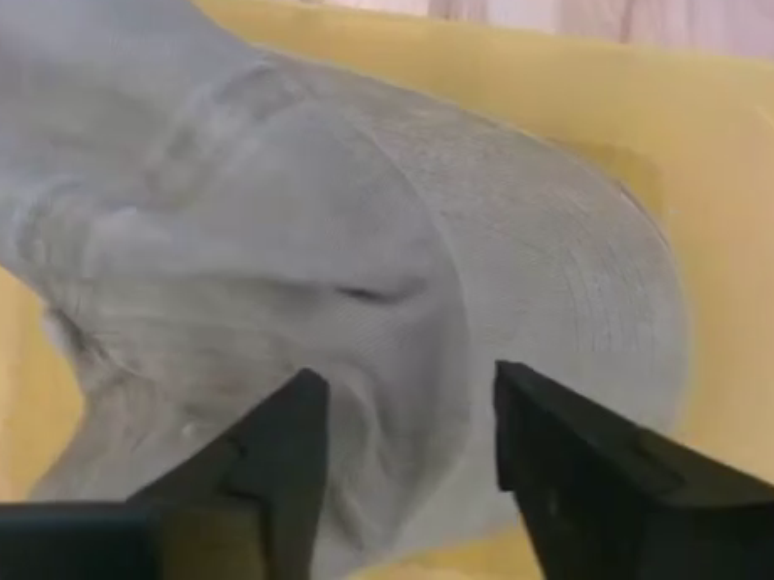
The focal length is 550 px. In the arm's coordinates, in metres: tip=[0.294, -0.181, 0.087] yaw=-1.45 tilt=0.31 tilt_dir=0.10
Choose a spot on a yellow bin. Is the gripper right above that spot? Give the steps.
Yellow bin: pixel (754, 194)
Going straight down, the gripper lands at: (398, 359)
Error right in the picture ~ 0.136 m
Error up in the picture ~ 0.048 m
Picture right, in the arm's axes = (cos(yaw), sin(yaw)) = (cos(-1.45), sin(-1.45)) = (0.121, -0.993)
Picture up, in the arm's axes = (-sin(yaw), cos(yaw)) = (0.993, 0.121)
Move = error right * picture right + error up * picture up = 0.136 * (0.121, -0.993) + 0.048 * (0.993, 0.121) = (0.064, -0.129) m
Goal = tip + move = (0.294, -0.181) + (0.064, -0.129) = (0.358, -0.310) m
Distance to move = sqrt(0.064**2 + (-0.129)**2) = 0.144 m
Lined up (within 0.02 m)? 0.144 >= 0.02, so no
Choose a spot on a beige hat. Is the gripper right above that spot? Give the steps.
Beige hat: pixel (320, 263)
Going straight down, the gripper lands at: (398, 359)
Error right in the picture ~ -0.019 m
Error up in the picture ~ 0.023 m
Picture right, in the arm's axes = (cos(yaw), sin(yaw)) = (cos(-1.45), sin(-1.45)) = (0.121, -0.993)
Picture up, in the arm's axes = (-sin(yaw), cos(yaw)) = (0.993, 0.121)
Move = error right * picture right + error up * picture up = -0.019 * (0.121, -0.993) + 0.023 * (0.993, 0.121) = (0.021, 0.022) m
Goal = tip + move = (0.294, -0.181) + (0.021, 0.022) = (0.315, -0.159) m
Distance to move = sqrt(0.021**2 + 0.022**2) = 0.030 m
Lined up (within 0.02 m)? 0.030 >= 0.02, so no
